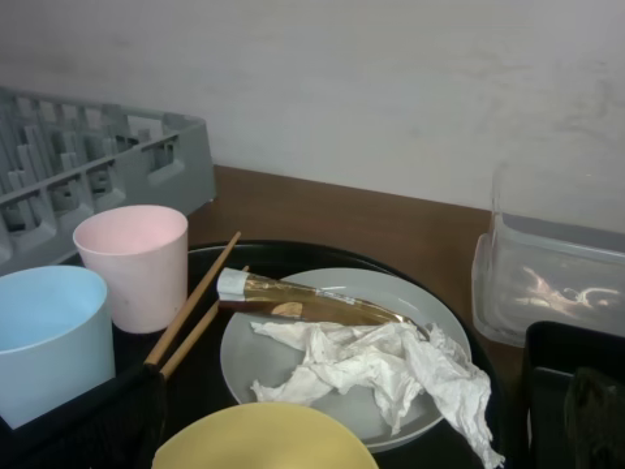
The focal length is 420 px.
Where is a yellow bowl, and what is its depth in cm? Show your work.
Location: (261, 435)
Endpoints: (175, 435), (354, 435)
Size in pixels = 354 - 175 = 179 px
Real size ≈ 9.2 cm
Depth = focal length · real size / size in pixels = 420 · 9.2 / 179 = 21.6 cm
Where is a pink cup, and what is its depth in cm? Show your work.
Location: (130, 240)
Endpoints: (130, 206), (130, 331)
Size in pixels = 331 - 206 = 125 px
Real size ≈ 9.9 cm
Depth = focal length · real size / size in pixels = 420 · 9.9 / 125 = 33.3 cm
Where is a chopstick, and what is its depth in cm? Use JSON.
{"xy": [172, 331], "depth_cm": 32.6}
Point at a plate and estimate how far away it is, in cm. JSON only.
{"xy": [255, 358], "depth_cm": 32.2}
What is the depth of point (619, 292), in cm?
40.2
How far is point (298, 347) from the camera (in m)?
0.33
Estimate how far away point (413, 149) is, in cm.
60.1
